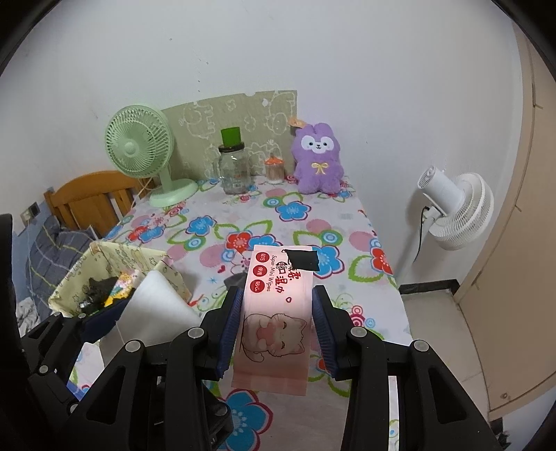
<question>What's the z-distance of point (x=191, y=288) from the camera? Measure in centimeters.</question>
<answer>Close to 33.4cm.</answer>
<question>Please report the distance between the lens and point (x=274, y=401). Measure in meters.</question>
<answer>About 0.192m.</answer>
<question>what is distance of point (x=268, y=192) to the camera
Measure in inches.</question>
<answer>About 23.3in.</answer>
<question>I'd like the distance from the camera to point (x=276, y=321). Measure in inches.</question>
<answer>4.3in from the camera.</answer>
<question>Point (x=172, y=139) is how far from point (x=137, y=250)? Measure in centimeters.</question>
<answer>I'd say 34.0cm.</answer>
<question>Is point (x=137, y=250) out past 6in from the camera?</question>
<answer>yes</answer>
